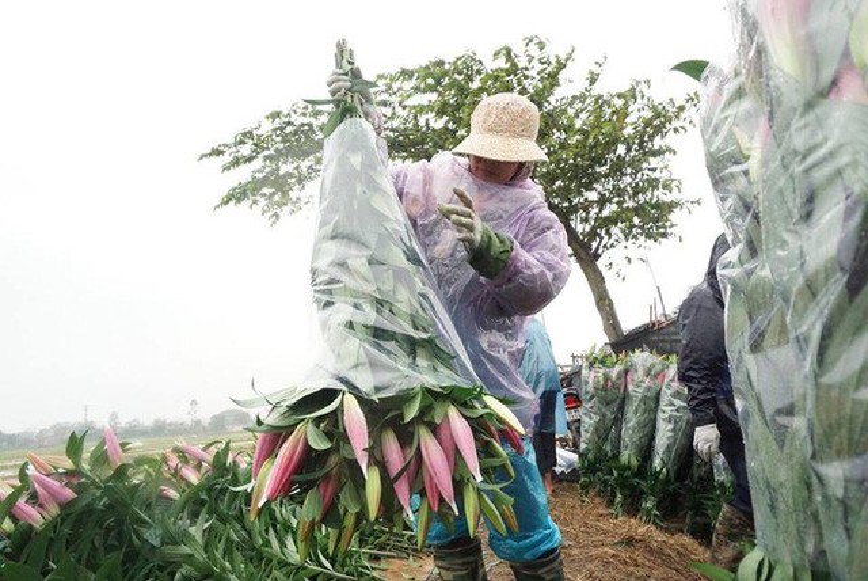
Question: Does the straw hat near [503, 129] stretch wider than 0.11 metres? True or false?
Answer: True.

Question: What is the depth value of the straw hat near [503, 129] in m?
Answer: 3.14 metres.

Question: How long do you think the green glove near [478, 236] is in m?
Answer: 0.23 metres.

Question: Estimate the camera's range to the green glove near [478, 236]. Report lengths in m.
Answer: 2.80 metres.

